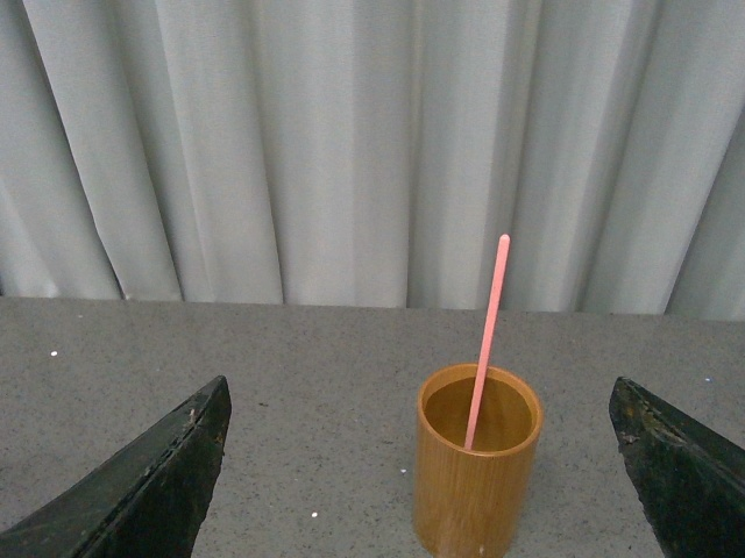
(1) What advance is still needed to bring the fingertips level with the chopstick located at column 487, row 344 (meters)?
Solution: 0.174m
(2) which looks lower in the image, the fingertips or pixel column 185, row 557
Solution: Pixel column 185, row 557
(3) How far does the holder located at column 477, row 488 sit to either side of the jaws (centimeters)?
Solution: Right 5.6cm
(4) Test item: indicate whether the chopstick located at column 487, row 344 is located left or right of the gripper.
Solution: Right
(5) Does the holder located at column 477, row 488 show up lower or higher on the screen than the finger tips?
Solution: Lower
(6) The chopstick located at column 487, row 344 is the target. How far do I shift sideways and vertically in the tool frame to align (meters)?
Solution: Right 0.068m / down 0.121m
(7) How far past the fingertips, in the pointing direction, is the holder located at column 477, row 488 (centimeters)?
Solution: 10.8cm
